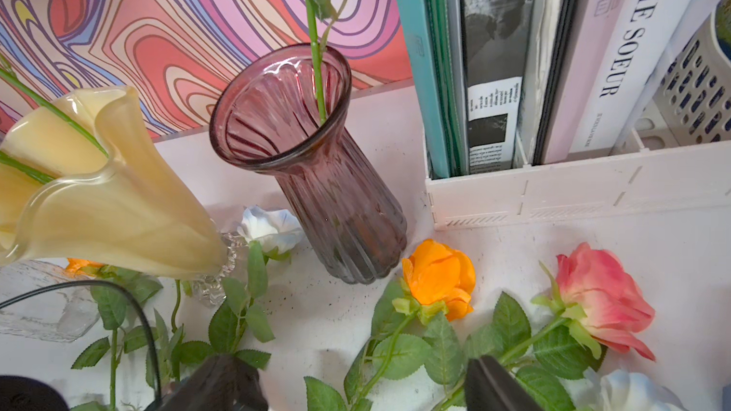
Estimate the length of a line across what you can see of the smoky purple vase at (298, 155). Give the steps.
Physical size ≈ 21.2 cm
Opposite edges: (262, 57), (345, 281)
Apparent size = √((345 - 262)² + (281 - 57)²) = 239 px
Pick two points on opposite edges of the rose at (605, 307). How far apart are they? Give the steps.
Physical size ≈ 5.9 cm
Opposite edges: (577, 339), (632, 278)
Apparent size = √((632 - 577)² + (339 - 278)²) = 82 px
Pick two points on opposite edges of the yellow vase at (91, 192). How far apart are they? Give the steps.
Physical size ≈ 12.3 cm
Opposite edges: (86, 258), (99, 89)
Apparent size = √((99 - 86)² + (258 - 89)²) = 169 px
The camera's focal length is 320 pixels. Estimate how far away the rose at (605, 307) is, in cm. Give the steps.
Depth = focal length · physical size / apparent size = 320 · 5.9 / 82 = 23.0 cm
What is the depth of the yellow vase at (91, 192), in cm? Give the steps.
Depth = focal length · physical size / apparent size = 320 · 12.3 / 169 = 23.3 cm
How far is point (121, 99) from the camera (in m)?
0.24
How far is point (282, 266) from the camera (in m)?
0.40
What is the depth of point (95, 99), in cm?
26.1
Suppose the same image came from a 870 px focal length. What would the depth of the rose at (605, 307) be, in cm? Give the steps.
Depth = focal length · physical size / apparent size = 870 · 5.9 / 82 = 62.6 cm
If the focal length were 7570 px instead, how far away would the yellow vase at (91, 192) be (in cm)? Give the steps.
Depth = focal length · physical size / apparent size = 7570 · 12.3 / 169 = 551.0 cm
